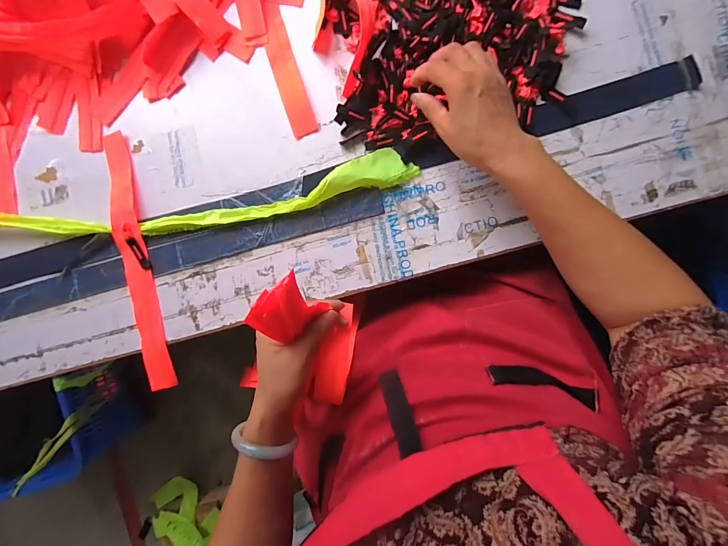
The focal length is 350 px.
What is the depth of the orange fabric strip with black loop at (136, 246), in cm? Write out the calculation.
Edge pixels: (109, 134), (161, 389)
Actual size ≈ 34.8 cm
Size in pixels = √((161 − 109)² + (389 − 134)²) = 260 px
Depth = focal length × actual size / size in pixels = 350 × 34.8 / 260 = 46.8 cm
